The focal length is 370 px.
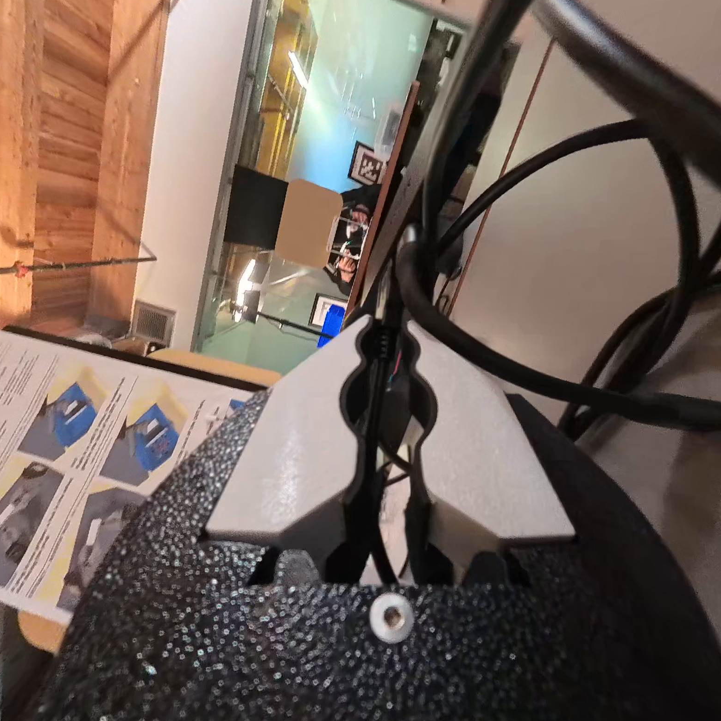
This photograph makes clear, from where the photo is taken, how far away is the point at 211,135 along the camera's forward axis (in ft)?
11.627

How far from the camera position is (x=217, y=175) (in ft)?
11.957

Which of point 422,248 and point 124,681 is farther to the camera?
point 422,248

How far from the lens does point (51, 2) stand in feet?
8.936

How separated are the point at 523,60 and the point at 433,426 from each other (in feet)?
1.950

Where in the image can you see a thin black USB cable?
(382,349)

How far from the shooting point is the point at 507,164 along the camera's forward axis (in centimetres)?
40.3

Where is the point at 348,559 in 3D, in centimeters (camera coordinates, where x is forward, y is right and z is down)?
(10.0, -0.3, 5.3)

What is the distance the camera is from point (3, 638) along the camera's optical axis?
385.4cm

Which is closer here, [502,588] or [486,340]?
[502,588]

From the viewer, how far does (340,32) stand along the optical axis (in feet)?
10.884

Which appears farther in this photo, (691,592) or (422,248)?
(422,248)

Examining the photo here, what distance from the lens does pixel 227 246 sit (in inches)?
158.21

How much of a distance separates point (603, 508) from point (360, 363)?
6.5cm

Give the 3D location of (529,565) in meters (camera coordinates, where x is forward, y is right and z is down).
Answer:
(0.058, 0.027, 0.033)

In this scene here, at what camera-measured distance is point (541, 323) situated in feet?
0.739

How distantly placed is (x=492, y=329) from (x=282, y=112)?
13.386 feet

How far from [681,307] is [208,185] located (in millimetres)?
4214
